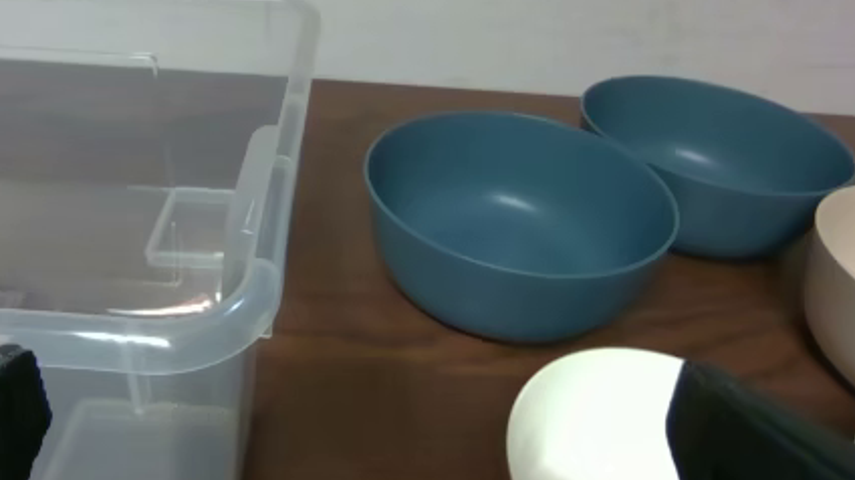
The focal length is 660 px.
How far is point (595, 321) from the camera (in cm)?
31.8
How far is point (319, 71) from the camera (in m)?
0.606
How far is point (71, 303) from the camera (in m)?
0.333
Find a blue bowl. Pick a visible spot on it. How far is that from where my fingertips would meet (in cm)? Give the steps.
Where the fingertips would meet: at (345, 409), depth ≈ 9.5 cm
Blue bowl: at (525, 214), depth ≈ 42.7 cm
Forward = object depth - fingertip depth = 42.7 - 9.5 = 33.2 cm
Right of the fingertips ≈ 11.7 cm
Down from the fingertips ≈ -0.5 cm
Straight-line distance = √(forward² + right² + down²) = √(33.2² + 11.7² + (-0.5)²) = 35.2 cm
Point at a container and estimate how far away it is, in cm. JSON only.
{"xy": [5, 154], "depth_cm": 41.9}
